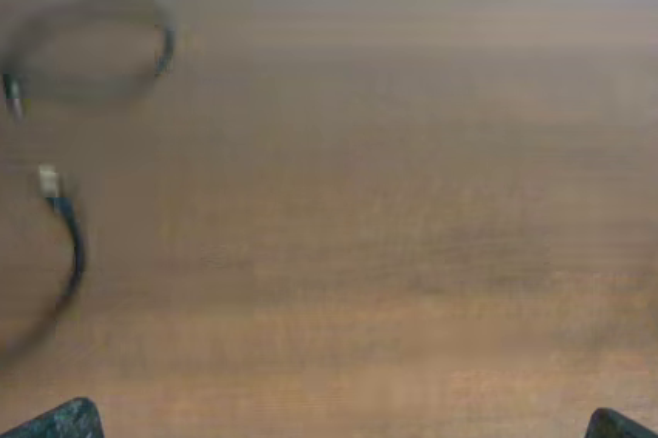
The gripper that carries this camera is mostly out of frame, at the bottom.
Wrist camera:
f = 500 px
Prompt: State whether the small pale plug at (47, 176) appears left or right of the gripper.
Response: left

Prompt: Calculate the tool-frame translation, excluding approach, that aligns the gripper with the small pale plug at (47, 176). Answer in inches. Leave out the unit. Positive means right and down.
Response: (-9.6, 1.8)

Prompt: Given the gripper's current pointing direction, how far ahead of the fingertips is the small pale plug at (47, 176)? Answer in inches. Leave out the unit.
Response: 12.3

